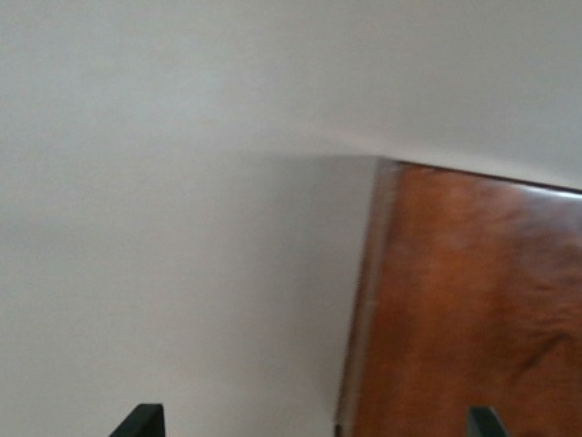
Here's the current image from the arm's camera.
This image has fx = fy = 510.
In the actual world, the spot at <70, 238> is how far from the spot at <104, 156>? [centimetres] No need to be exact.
About 11 centimetres.
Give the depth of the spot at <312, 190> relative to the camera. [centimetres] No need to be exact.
About 61 centimetres.
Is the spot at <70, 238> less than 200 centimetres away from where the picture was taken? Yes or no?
Yes.
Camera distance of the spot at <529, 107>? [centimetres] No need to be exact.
About 57 centimetres.
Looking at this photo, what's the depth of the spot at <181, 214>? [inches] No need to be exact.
About 25 inches.
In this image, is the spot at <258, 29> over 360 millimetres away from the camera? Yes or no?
Yes.
